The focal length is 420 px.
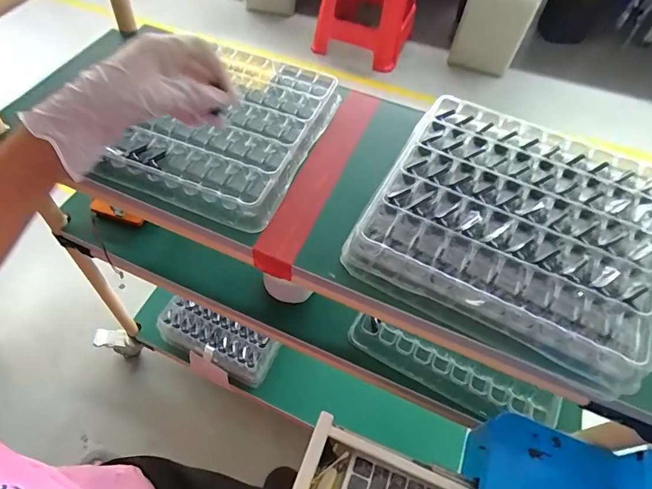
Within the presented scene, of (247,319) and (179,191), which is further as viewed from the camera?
(247,319)

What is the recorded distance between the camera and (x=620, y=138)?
2.089 metres

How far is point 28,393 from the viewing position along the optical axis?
97.4cm

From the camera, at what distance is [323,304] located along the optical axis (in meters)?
0.584

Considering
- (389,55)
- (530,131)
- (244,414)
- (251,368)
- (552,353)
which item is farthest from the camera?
(389,55)

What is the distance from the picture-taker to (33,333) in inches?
40.04

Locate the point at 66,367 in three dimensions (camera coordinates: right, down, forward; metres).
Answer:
(-0.660, 0.312, 1.006)

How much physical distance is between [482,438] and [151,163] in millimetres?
455

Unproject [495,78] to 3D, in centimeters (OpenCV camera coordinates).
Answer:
(77.9, -77.3, 202.9)

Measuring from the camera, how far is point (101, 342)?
98.8 cm

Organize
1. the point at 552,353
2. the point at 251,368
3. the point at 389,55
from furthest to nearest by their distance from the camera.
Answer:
the point at 389,55 → the point at 251,368 → the point at 552,353

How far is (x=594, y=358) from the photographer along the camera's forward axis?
0.360 meters

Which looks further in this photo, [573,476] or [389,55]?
[389,55]

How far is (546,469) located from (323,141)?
0.414 meters

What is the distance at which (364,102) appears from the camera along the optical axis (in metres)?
0.565

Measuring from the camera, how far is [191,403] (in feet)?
3.311

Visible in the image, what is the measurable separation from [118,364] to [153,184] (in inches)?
30.13

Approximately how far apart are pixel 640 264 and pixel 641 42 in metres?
2.364

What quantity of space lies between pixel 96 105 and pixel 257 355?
666 mm

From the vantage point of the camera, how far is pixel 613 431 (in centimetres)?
45.7

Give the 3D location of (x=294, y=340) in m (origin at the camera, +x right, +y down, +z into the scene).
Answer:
(-0.044, 0.128, 0.557)

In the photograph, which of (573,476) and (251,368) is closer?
(573,476)

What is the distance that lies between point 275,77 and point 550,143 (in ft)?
1.122
